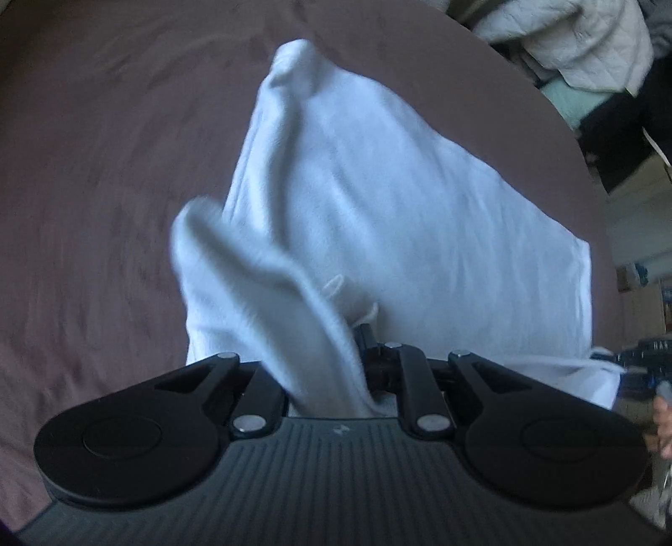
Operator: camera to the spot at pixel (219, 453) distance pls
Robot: Approx. 5.1 centimeters.
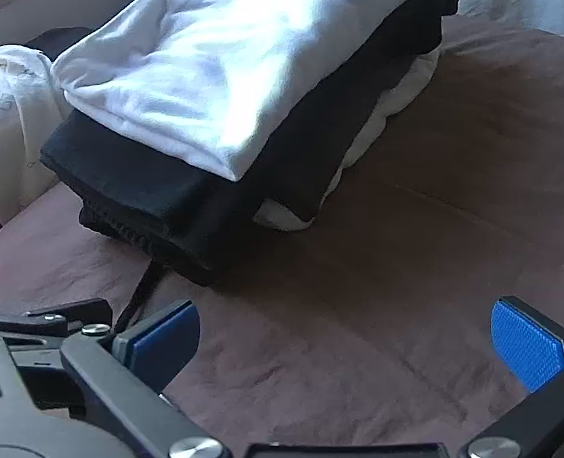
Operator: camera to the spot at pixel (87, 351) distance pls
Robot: Approx. 8.6 centimeters.
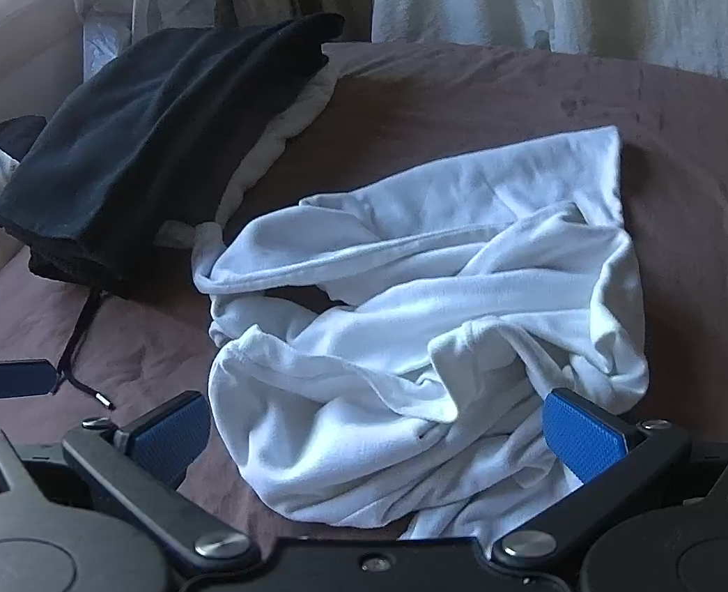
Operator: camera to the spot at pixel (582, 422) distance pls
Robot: Approx. 10.3 centimeters.
